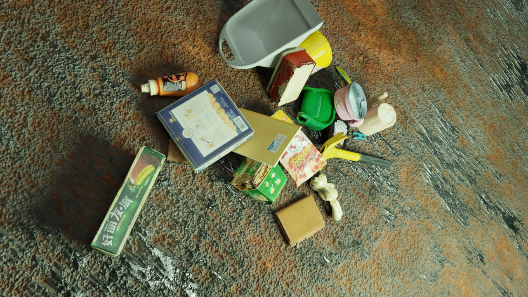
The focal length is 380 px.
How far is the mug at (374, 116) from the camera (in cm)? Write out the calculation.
Endpoints: (357, 128), (395, 111)
Physical span ≈ 13.7 cm
Apparent span = √((395 − 357)² + (128 − 111)²) = 42 px
Distance = focal length × physical span / apparent span = 380 × 13.7 / 42 = 124.0 cm
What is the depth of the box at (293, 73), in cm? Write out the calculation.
Endpoints: (305, 50), (277, 105)
Physical span ≈ 17.7 cm
Apparent span = √((305 − 277)² + (105 − 50)²) = 62 px
Distance = focal length × physical span / apparent span = 380 × 17.7 / 62 = 108.5 cm
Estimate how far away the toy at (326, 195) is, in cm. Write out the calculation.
Endpoints: (312, 178), (341, 218)
Physical span ≈ 14.8 cm
Apparent span = √((341 − 312)² + (218 − 178)²) = 49 px
Distance = focal length × physical span / apparent span = 380 × 14.8 / 49 = 114.8 cm
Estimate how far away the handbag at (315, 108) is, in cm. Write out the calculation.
Endpoints: (321, 88), (312, 130)
Physical span ≈ 13.3 cm
Apparent span = √((321 − 312)² + (130 − 88)²) = 43 px
Distance = focal length × physical span / apparent span = 380 × 13.3 / 43 = 117.5 cm
